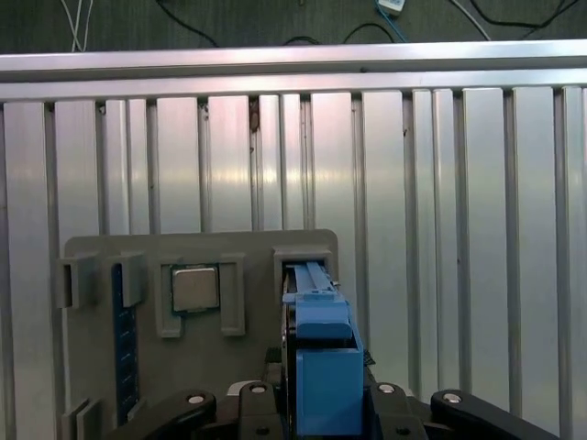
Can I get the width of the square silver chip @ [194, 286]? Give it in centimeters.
3.2cm
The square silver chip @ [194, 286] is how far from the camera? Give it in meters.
0.266m
